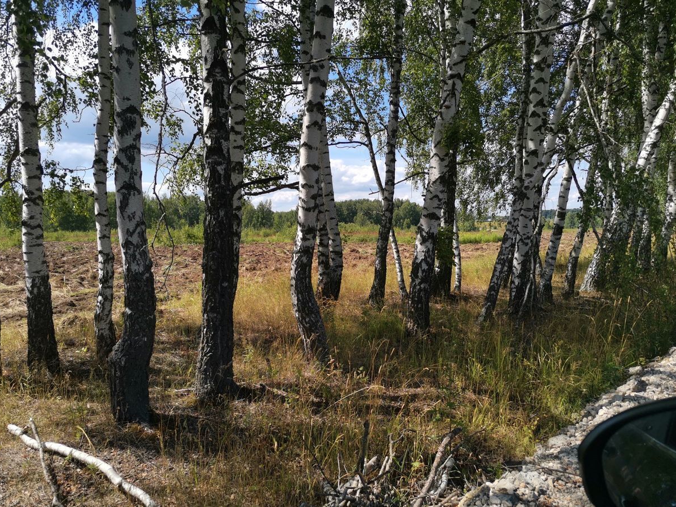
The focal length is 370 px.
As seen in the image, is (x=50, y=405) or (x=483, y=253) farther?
(x=483, y=253)

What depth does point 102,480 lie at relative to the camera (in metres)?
2.92

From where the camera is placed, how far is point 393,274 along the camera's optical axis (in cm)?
1341

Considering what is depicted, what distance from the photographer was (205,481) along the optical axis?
2942 mm

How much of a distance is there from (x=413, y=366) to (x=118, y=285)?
11882 millimetres

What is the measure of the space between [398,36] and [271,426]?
7436mm

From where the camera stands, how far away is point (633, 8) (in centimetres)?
780

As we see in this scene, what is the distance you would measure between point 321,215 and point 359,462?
6171mm

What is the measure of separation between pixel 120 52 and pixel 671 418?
461 cm

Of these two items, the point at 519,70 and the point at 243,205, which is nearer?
the point at 243,205

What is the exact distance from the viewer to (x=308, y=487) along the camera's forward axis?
9.85ft

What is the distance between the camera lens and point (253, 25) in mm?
8248

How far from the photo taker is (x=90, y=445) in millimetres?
3293

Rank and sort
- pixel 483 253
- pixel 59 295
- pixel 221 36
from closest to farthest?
1. pixel 221 36
2. pixel 59 295
3. pixel 483 253

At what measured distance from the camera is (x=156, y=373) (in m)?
5.44

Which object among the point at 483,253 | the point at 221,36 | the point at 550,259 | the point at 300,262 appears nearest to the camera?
the point at 221,36

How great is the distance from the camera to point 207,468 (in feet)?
10.2

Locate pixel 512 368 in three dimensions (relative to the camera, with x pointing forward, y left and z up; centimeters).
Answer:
(498, -236, -155)

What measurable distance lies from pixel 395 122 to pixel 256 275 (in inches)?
351

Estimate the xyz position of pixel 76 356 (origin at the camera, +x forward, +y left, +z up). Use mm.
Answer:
(6262, 4335, -1706)

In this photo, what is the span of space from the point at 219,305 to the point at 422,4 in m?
8.26

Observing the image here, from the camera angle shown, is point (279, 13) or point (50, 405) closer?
point (50, 405)

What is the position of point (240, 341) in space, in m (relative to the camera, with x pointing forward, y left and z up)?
(6.57, 1.71, -1.54)
